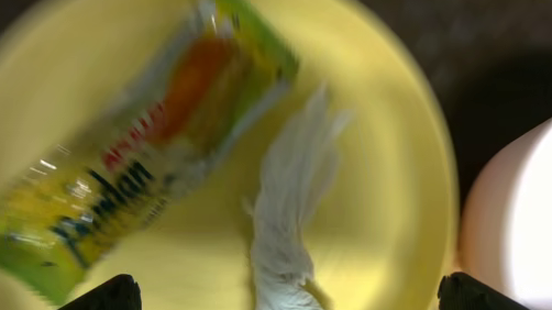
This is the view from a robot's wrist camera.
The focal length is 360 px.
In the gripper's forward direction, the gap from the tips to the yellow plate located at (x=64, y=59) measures 0.073 m.
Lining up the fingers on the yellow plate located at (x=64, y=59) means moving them 0.088 m left and 0.049 m up.
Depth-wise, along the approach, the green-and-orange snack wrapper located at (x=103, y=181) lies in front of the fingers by 0.050 m.
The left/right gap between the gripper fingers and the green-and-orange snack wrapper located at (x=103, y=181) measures 0.071 m left.
